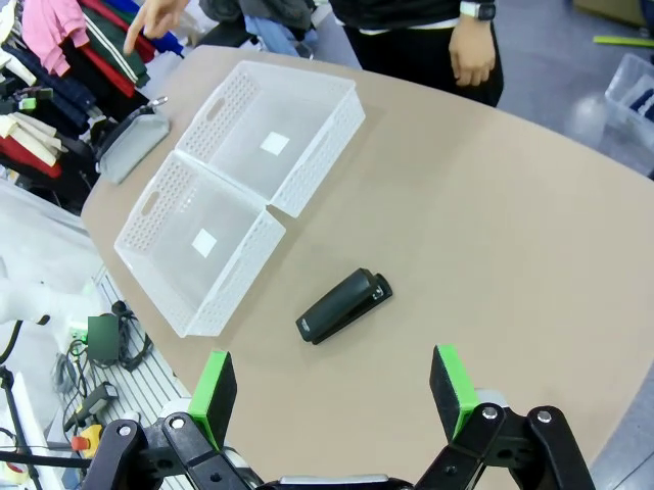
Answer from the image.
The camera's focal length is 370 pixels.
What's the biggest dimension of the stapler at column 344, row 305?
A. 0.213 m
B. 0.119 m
B
